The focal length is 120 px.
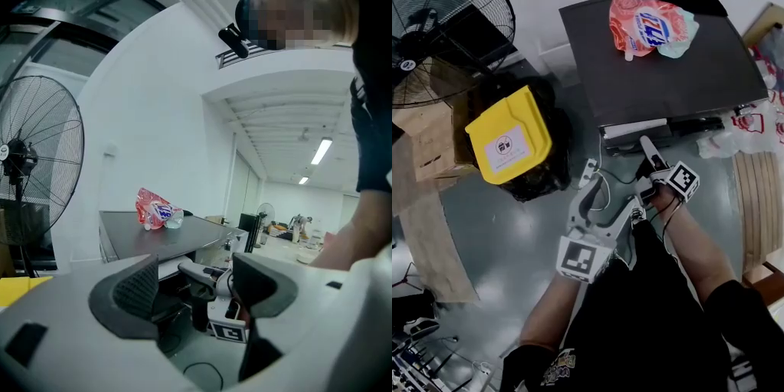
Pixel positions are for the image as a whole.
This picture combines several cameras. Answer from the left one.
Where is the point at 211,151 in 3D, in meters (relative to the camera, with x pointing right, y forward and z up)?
(0.224, 1.658, 0.674)

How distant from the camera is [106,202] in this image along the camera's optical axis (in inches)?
29.90

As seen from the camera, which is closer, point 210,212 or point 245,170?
point 210,212

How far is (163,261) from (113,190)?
79.8cm

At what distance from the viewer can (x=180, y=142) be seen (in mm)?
1211

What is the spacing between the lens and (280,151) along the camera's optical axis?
2660 millimetres

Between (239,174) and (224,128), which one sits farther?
(239,174)

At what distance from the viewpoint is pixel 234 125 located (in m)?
2.06

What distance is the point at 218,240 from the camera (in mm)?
455

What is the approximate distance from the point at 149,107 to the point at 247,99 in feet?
5.33

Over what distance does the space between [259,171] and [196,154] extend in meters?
3.70

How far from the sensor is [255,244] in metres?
2.95

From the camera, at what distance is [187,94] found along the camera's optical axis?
1.13 metres

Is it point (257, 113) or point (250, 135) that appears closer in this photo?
point (257, 113)

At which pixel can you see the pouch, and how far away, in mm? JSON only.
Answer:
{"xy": [155, 209], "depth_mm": 476}

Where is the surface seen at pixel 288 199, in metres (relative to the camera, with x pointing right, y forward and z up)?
(3.835, 4.005, -0.172)

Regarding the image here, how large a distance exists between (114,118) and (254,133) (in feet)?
8.96

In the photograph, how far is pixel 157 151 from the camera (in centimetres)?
101.9
